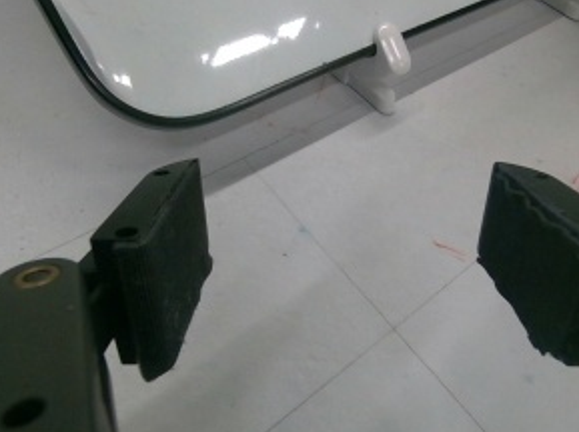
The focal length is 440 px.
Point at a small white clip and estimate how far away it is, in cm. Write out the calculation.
Pixel: (367, 77)
Edge pixels: (361, 94), (406, 48)
Size in pixels = √((406 − 361)² + (94 − 48)²) = 64 px
Physical size ≈ 3.0 cm
Distance = focal length × physical size ÷ size in pixels = 440 × 3.0 ÷ 64 = 20.6 cm
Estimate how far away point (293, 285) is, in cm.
15.2
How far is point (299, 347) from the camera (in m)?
0.140
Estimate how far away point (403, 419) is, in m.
0.132
